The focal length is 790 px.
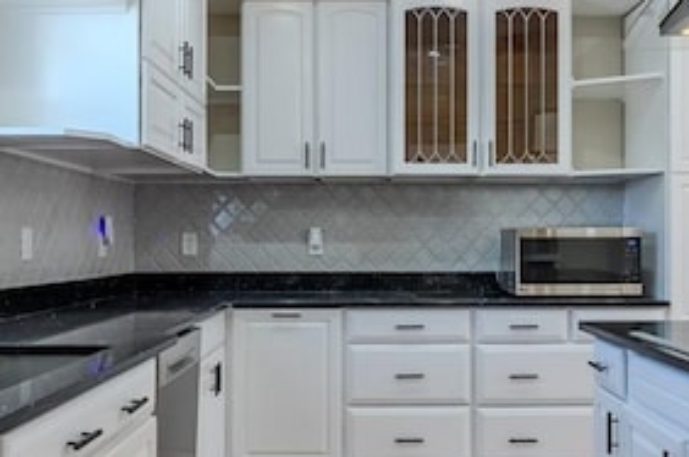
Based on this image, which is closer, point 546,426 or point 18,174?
point 18,174

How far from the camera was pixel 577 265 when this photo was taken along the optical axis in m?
3.79

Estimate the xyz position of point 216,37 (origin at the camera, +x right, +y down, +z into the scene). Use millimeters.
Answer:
(-688, -1028, 4334)

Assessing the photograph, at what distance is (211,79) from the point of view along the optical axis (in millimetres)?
4239

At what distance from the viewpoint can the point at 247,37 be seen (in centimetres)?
394

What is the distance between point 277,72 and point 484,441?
2030 millimetres

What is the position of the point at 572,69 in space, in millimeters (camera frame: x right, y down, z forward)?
(1244, -860, 4278)

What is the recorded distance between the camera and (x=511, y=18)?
387 cm

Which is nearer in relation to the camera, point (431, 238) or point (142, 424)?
point (142, 424)

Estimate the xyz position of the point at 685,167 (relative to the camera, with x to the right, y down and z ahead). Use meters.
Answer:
(1.58, -0.28, 3.61)

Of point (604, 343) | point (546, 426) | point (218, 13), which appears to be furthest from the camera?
point (218, 13)

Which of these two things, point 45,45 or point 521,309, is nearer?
point 45,45

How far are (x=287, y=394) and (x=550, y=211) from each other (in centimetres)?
171

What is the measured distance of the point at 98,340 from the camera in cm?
216

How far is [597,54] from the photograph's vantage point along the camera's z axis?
4299mm

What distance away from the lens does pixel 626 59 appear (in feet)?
13.8

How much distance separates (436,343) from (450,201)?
0.91 metres

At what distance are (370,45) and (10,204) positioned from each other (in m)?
1.90

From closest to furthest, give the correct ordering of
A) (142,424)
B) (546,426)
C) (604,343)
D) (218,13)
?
(142,424) → (604,343) → (546,426) → (218,13)

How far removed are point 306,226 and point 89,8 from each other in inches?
73.9

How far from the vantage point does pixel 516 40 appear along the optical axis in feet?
12.7

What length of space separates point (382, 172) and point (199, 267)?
3.70 feet

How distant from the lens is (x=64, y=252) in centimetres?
324
